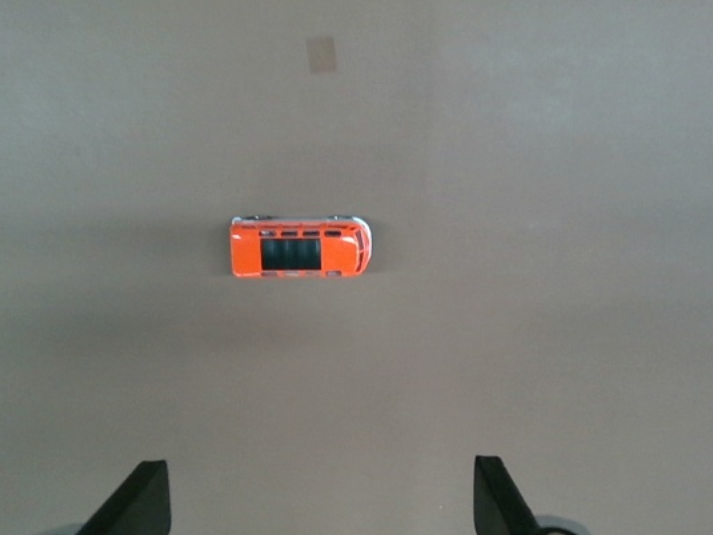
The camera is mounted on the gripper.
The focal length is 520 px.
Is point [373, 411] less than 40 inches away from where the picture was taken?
Yes.
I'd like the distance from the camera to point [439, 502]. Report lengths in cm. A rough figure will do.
Its depth is about 56 centimetres.
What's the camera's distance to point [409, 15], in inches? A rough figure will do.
Depth: 17 inches.
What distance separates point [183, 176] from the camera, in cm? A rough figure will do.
Close to 47 centimetres.
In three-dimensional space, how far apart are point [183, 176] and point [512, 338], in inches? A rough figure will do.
The distance is about 14 inches.
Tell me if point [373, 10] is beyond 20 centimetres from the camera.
Yes.
